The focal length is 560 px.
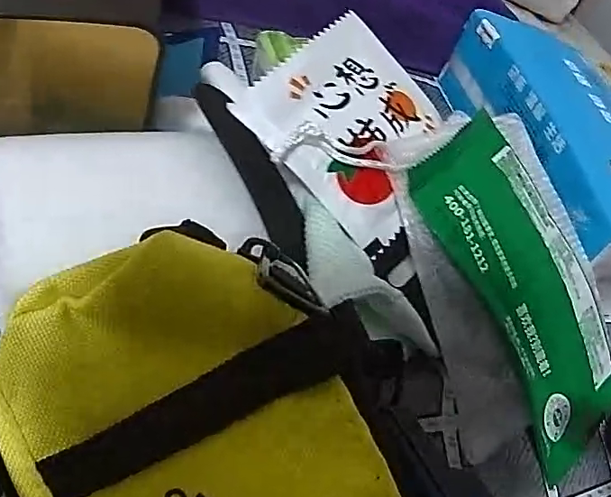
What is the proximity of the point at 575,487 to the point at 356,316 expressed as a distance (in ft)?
0.473

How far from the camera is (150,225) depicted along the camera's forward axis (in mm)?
134

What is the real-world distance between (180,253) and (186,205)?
0.154 ft

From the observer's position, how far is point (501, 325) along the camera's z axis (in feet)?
0.556

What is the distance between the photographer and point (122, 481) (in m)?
0.089

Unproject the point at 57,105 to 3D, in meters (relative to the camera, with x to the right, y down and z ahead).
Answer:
(-0.078, -0.047, 0.162)

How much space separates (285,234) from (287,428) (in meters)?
0.070

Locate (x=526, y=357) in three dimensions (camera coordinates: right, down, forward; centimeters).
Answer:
(7.6, 3.5, 17.4)

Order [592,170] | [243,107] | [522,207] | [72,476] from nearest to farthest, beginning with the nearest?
[72,476], [243,107], [522,207], [592,170]

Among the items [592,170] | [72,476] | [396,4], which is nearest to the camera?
[72,476]

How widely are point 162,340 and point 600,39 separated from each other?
2.748 feet

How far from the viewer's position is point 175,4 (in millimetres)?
256

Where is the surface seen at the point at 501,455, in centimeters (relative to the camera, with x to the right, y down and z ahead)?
(7.0, 6.9, 17.3)

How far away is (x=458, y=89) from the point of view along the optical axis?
11.71 inches

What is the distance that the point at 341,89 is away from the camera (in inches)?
6.75

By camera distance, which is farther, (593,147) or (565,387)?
(593,147)

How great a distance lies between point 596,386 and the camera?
18.9 centimetres

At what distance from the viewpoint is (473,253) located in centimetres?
16.8

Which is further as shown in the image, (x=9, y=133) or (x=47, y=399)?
(x=9, y=133)

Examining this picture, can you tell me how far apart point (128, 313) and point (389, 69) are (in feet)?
0.428

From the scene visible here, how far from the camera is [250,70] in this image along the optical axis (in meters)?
0.249

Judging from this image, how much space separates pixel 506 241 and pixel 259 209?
8.1cm

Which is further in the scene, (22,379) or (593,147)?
(593,147)
